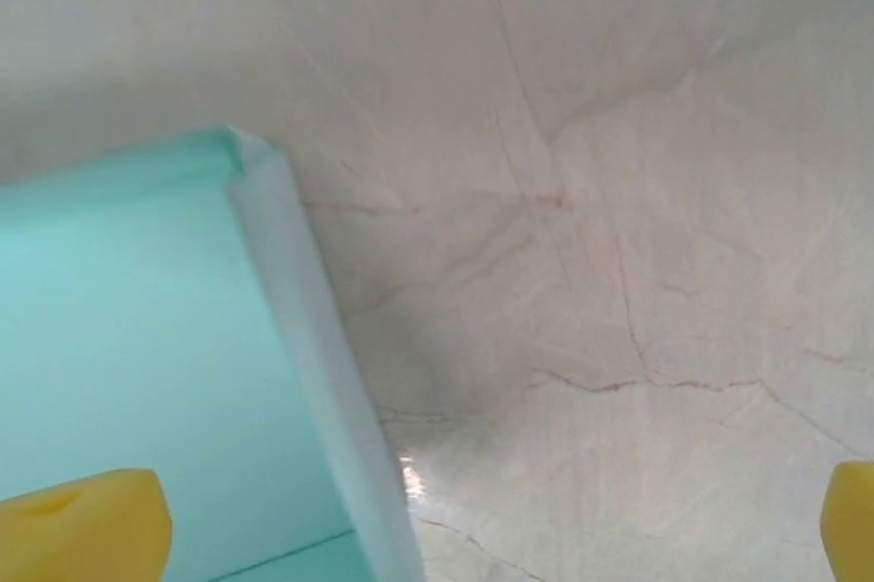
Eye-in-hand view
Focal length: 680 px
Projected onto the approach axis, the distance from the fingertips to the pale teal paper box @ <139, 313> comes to 6.3 cm.
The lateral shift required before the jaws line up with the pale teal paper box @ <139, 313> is 8.0 cm left.
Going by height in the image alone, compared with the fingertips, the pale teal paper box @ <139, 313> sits higher.
